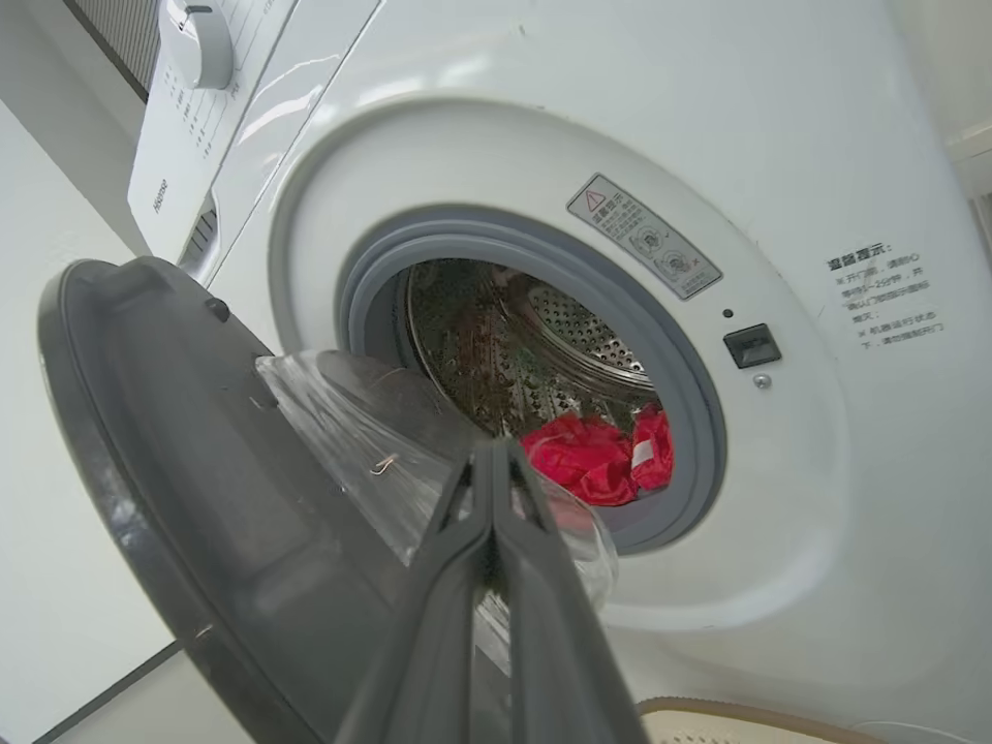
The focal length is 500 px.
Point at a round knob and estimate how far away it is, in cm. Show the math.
Position in the image: (192, 27)
Opposite edges: (161, 44), (230, 44)
Size in pixels = 230 - 161 = 69 px
Actual size: about 4.0 cm
Depth = focal length * actual size / size in pixels = 500 * 4.0 / 69 = 29.0 cm
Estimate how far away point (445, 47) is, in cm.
23.3
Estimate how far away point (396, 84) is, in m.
0.258
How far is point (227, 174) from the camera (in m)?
0.379
